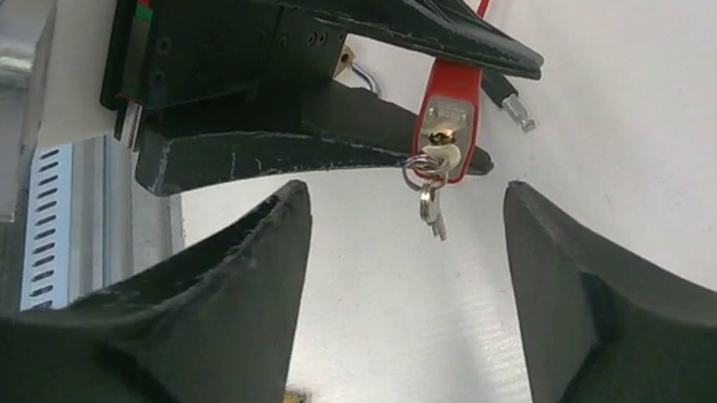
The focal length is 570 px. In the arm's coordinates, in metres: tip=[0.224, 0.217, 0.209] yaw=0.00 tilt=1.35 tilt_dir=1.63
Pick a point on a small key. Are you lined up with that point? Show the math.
Small key: at (430, 200)
Where the gripper would land if it went straight down: (490, 309)
Offset right in the image ≈ -0.001 m
Offset up in the image ≈ 0.010 m
Image right, in the arm's axes = (cos(yaw), sin(yaw)) = (cos(0.00), sin(0.00)) = (1.000, 0.000)
Image up, in the arm's axes = (-sin(yaw), cos(yaw)) = (0.000, 1.000)
Move = offset right × image right + offset up × image up = -0.001 × (1.000, 0.000) + 0.010 × (0.000, 1.000) = (-0.001, 0.010) m
New position = tip + move = (0.224, 0.217) + (-0.001, 0.010) = (0.223, 0.227) m
Distance to move = √((-0.001)² + 0.010²) = 0.010 m
Lined up (within 0.02 m)? 0.010 < 0.02, so yes
